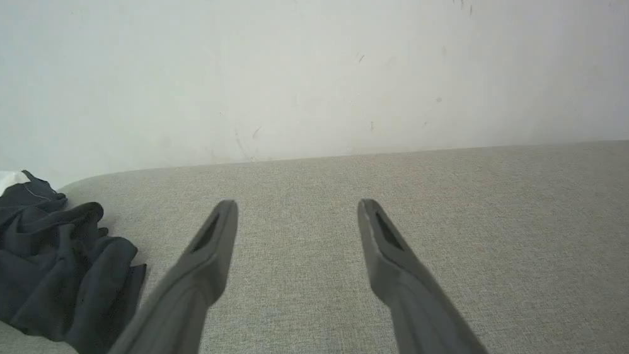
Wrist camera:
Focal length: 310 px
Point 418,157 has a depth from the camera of 47 cm.
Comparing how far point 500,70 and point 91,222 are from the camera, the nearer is point 91,222.
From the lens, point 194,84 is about 54 cm away.
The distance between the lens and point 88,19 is 47 cm.
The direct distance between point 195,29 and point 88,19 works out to 17 cm.
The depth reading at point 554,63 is 55 cm.
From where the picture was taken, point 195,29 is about 49 cm away.
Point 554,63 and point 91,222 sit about 75 cm from each other.
